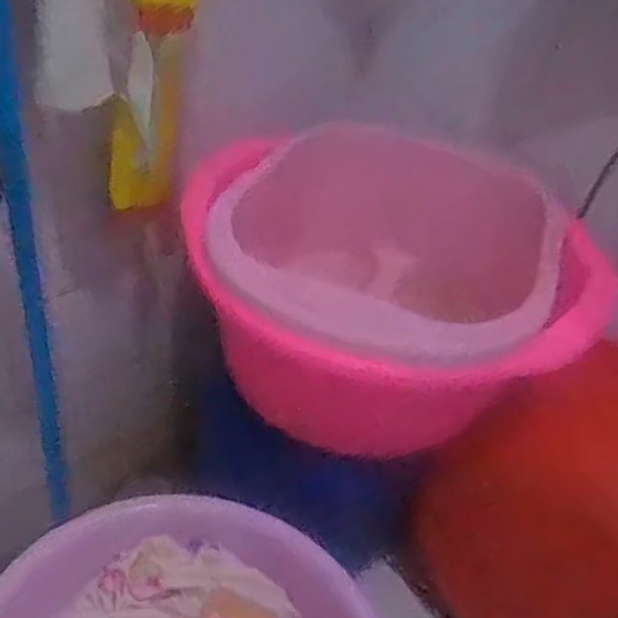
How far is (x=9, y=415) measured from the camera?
794mm

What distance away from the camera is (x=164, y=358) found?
0.939 meters

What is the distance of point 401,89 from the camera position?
995 mm

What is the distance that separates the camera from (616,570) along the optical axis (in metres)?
0.956

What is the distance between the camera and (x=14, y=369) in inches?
31.20

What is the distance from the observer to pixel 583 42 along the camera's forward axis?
2.622 ft

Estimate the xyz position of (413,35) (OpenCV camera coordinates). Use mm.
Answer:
(111, -314, 945)

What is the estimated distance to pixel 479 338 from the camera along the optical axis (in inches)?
25.63

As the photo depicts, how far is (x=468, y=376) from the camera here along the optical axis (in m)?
0.652

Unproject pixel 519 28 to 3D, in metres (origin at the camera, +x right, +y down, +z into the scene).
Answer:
(0.209, -0.280, 0.850)

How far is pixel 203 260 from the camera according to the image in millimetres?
648

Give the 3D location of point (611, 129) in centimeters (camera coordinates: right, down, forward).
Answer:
(30.0, -16.9, 82.5)
